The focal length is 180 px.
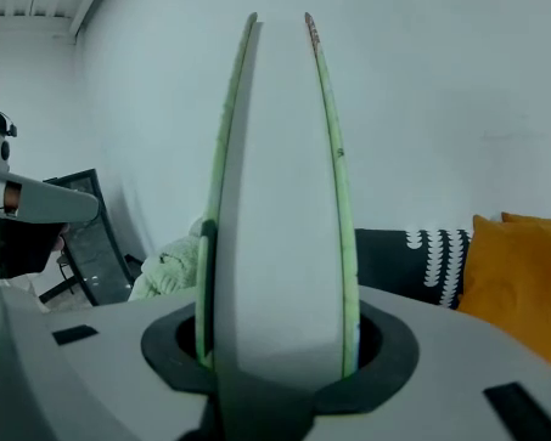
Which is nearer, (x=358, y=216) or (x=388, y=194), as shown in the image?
(x=388, y=194)

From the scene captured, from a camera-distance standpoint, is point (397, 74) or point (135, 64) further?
point (135, 64)

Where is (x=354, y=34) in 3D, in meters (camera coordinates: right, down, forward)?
(0.240, -0.541, 0.349)

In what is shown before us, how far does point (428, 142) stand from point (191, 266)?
2.677ft

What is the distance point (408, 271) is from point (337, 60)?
696mm

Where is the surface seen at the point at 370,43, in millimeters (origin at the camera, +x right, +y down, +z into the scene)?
(283, -504, 345)

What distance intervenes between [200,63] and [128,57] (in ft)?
2.559

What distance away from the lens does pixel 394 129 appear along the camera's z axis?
0.432 meters

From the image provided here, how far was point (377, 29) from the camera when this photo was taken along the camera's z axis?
1.038 ft

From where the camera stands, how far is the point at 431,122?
37.9 centimetres

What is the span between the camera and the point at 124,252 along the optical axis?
1784 millimetres

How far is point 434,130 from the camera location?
1.261 ft

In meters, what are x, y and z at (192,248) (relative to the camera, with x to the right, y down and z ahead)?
(-0.292, 0.105, 0.632)

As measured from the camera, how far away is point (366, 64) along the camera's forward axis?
0.381 metres

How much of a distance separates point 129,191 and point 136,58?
3.175 feet

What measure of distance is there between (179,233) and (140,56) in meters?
1.157

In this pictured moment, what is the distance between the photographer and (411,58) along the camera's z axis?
12.62 inches

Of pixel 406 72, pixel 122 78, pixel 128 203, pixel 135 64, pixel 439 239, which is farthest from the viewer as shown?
pixel 128 203

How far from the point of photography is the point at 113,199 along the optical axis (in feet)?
4.693

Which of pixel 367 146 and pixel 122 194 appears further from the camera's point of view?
pixel 122 194

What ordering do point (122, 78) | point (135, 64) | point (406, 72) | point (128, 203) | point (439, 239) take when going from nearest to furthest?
point (406, 72)
point (439, 239)
point (135, 64)
point (122, 78)
point (128, 203)

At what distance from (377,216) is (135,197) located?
155.4 cm

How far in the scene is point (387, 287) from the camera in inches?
21.53
